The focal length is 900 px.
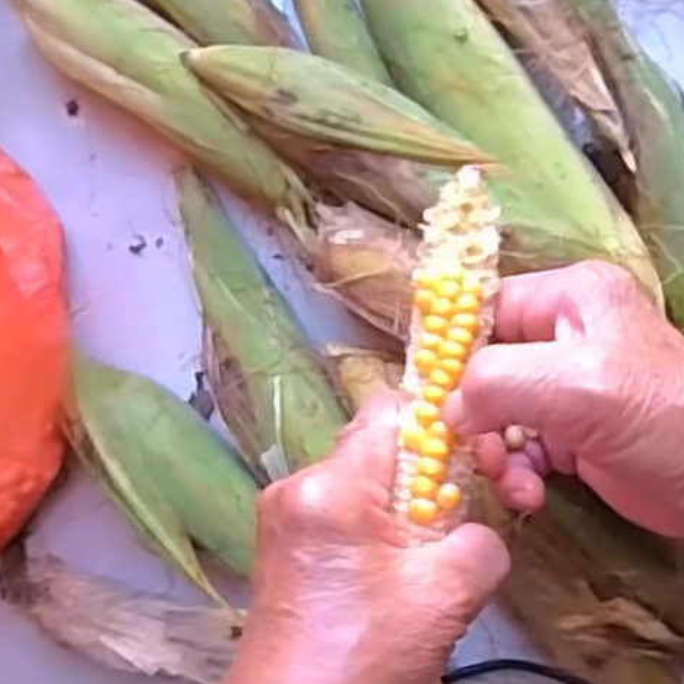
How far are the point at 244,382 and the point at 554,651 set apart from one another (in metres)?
0.195

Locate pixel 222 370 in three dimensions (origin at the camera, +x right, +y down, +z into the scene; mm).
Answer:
(-56, 14, 432)

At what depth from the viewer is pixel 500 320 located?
30.4cm

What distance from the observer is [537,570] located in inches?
15.54

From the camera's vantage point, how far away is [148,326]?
0.484m

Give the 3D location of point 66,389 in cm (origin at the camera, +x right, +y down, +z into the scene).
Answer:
(-13.4, 2.4, 44.4)

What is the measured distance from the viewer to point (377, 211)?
404mm

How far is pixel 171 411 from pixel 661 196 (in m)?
0.246

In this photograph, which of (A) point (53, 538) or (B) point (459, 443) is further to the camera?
(A) point (53, 538)

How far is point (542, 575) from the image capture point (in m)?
0.394

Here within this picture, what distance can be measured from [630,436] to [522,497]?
0.061 metres

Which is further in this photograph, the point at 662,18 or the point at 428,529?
the point at 662,18

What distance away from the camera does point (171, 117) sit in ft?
1.462

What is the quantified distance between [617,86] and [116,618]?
34.3 centimetres

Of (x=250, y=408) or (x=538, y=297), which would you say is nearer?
(x=538, y=297)

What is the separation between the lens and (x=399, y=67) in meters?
0.428

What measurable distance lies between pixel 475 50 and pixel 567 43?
40 mm

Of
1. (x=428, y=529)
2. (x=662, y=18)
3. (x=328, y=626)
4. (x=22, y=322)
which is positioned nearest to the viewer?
(x=328, y=626)

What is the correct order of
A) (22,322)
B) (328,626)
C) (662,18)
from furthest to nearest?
(662,18) → (22,322) → (328,626)

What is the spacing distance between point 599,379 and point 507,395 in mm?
26

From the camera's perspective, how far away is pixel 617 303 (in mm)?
274

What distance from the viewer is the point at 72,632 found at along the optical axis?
17.44 inches

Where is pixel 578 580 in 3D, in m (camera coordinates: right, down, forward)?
(0.104, 0.105, 0.385)
